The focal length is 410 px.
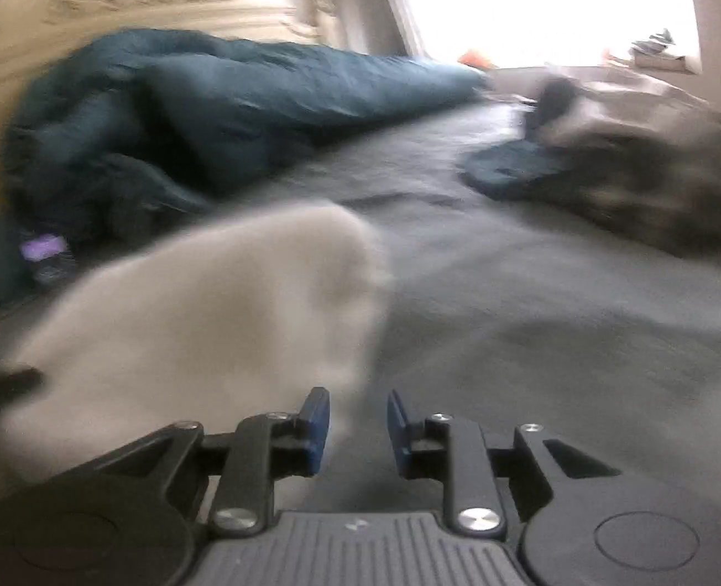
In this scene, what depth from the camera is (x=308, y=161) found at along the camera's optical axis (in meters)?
0.849

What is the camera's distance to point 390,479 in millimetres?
163

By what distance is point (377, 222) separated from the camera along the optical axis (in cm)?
45.8

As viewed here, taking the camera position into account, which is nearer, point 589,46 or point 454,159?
point 454,159

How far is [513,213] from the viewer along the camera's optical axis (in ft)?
1.316

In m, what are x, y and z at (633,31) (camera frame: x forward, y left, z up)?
(1.730, -1.657, 1.608)

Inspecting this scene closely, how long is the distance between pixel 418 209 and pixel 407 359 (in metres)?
0.274

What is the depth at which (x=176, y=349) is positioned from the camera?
0.182 meters

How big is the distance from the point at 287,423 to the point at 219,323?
0.344 ft

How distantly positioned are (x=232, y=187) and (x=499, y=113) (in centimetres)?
79.5

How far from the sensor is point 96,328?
0.205 m

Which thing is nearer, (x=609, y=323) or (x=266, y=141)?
(x=609, y=323)

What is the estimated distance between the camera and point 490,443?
0.085 metres

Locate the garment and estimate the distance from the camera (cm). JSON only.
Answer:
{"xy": [217, 313], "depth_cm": 18.8}

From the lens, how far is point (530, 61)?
6.829 ft

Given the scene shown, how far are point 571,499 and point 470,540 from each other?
20mm

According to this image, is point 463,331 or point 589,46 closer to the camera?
point 463,331

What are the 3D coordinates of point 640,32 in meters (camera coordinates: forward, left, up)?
(1.698, -1.690, 1.592)
